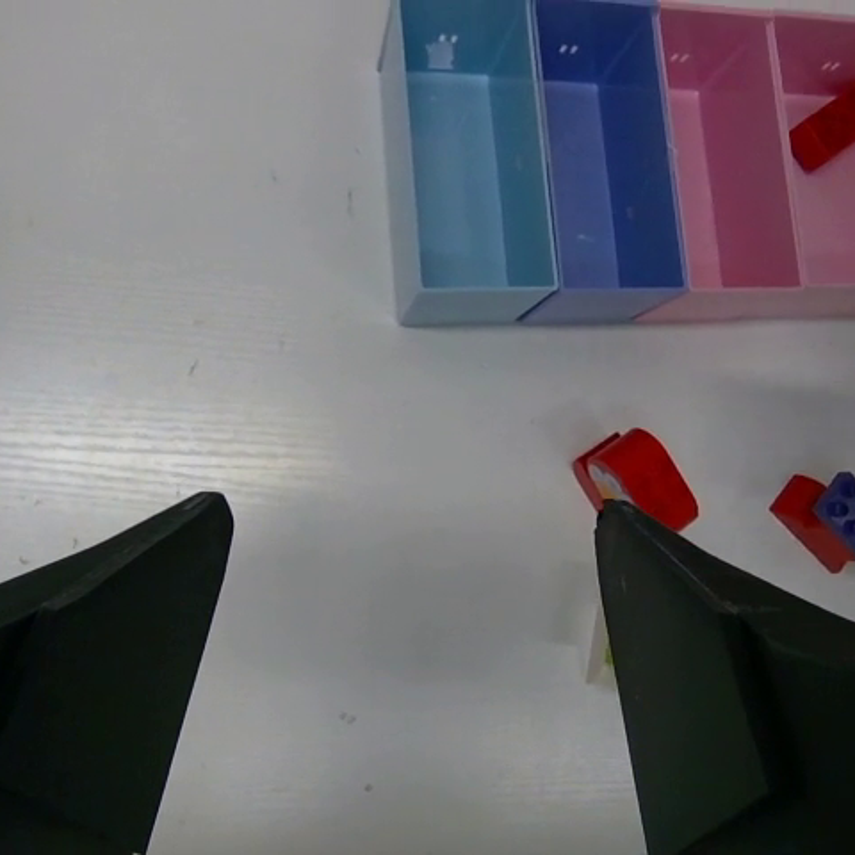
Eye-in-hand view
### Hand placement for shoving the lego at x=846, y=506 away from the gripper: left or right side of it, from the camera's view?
Left.

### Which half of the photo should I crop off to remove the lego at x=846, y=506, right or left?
Right.

